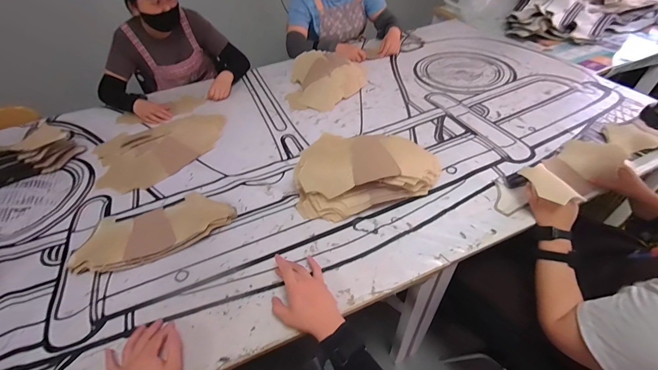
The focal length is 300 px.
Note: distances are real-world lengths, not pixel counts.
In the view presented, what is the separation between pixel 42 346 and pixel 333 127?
0.88 m

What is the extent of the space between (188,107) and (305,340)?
1011mm

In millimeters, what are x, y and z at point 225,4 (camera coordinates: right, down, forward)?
(-531, -929, 1557)

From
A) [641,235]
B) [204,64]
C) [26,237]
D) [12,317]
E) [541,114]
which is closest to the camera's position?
[12,317]

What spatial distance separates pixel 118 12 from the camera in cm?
123.5

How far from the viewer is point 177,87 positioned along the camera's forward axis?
1.43m

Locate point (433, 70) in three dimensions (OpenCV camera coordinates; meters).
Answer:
(0.426, -0.467, 1.233)

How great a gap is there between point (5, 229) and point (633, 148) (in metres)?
1.72

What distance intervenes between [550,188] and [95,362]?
3.196 ft

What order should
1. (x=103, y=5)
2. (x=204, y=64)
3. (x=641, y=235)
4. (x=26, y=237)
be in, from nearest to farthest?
(x=641, y=235) < (x=26, y=237) < (x=103, y=5) < (x=204, y=64)

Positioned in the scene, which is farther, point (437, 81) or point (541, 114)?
point (437, 81)

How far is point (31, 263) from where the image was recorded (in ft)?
2.43

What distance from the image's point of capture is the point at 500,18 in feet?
4.99

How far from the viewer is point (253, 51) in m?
1.77

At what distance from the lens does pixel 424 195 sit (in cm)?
77.2

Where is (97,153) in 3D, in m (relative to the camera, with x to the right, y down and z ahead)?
(-0.798, -0.110, 1.042)

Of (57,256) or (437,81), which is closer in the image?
(57,256)

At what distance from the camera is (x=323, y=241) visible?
28.12 inches

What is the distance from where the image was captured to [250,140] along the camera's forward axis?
39.75 inches

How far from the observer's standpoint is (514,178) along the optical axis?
79.1 centimetres

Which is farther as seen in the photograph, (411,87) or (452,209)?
(411,87)

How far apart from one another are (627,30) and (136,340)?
201.3cm

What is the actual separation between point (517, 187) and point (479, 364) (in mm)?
690
